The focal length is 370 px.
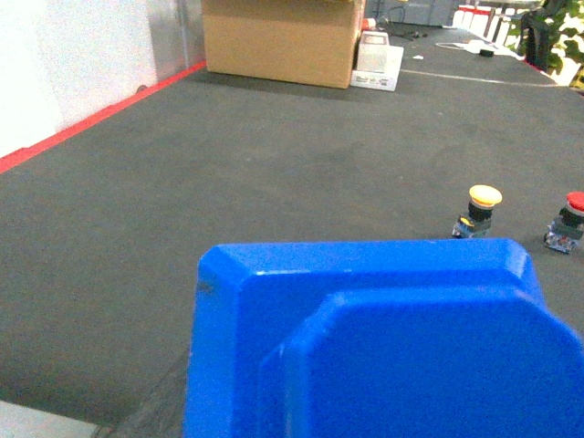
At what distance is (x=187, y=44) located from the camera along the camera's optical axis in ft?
4.076

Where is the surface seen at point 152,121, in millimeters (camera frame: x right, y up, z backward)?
(-335, 245, -841)

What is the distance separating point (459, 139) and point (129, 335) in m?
0.804

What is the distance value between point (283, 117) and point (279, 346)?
35.19 inches

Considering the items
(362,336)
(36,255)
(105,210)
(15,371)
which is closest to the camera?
(362,336)

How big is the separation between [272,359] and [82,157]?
0.748 metres

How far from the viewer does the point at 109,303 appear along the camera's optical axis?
1.334 ft

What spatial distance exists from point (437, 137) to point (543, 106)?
537 mm

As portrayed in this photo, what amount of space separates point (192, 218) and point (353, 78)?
84.3 cm

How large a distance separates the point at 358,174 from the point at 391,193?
0.272 ft

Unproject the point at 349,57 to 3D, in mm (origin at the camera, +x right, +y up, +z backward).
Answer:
(149, 509, -1087)

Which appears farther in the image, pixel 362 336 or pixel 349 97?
pixel 349 97

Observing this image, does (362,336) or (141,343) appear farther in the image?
(141,343)

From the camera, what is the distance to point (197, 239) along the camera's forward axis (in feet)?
1.652

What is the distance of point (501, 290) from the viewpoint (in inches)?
2.31

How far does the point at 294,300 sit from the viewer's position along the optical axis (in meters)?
0.071

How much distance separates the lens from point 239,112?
3.026 ft

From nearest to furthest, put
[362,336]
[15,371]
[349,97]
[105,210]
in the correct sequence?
[362,336] → [15,371] → [105,210] → [349,97]

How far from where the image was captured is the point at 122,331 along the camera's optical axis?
0.378 m

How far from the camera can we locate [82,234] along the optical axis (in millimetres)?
500

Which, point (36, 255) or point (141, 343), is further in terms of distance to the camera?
point (36, 255)

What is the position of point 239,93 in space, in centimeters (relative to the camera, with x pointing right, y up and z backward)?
(-17.1, 38.7, -105.1)

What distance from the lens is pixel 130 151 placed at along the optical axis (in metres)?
0.711
